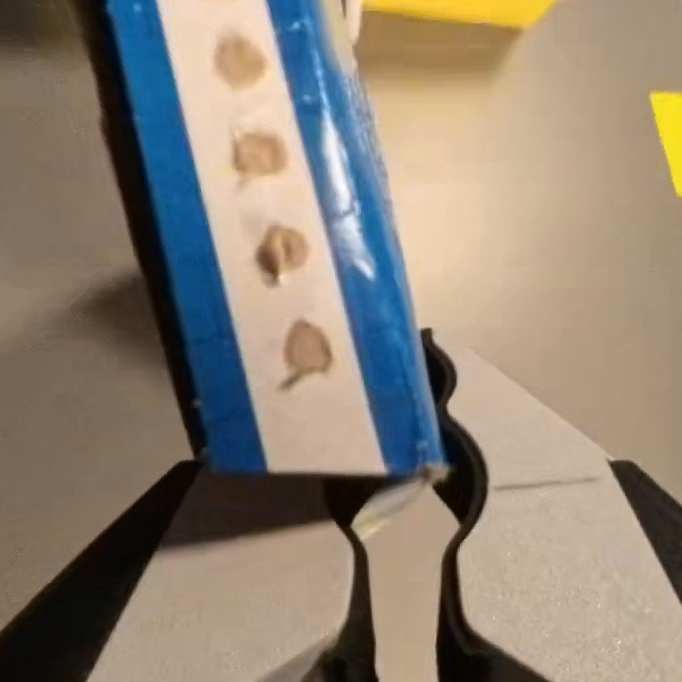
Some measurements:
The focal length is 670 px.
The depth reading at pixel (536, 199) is 41cm.
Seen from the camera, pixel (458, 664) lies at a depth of 7cm.
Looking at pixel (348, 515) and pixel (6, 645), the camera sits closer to pixel (6, 645).
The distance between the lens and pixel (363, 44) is 40cm.
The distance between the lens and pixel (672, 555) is 8cm.
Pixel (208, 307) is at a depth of 8cm.
